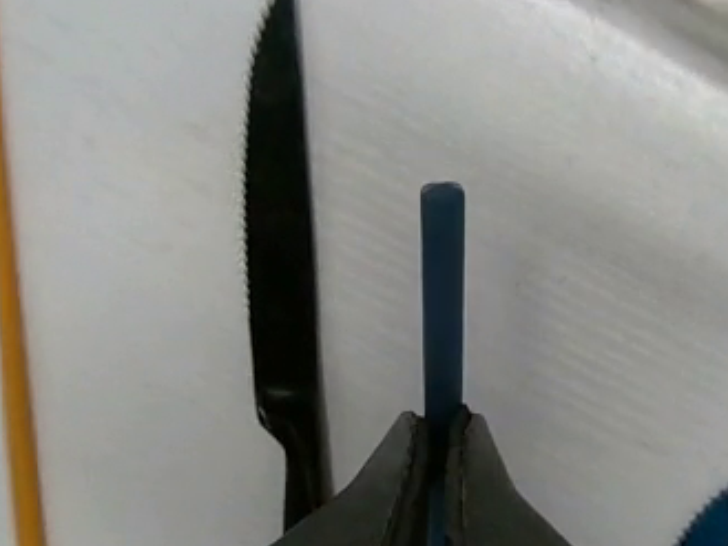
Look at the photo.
How far is the black knife at (279, 215) from where the picture was taken? (Unit: mm)
Depth: 234 millimeters.

How far is the blue knife at (706, 533) from where the picture was taken? (Unit: mm)
Depth: 224 millimeters.

How far is the point at (333, 290) from where the picture was taken? (Unit: mm)
Depth: 237 millimeters.

How far is the thin dark-blue stick at (441, 284) from where the picture was taken? (Unit: mm)
Depth: 137 millimeters.

How far is the point at (456, 407) from where the picture was taken? (Unit: mm)
Depth: 143 millimeters.

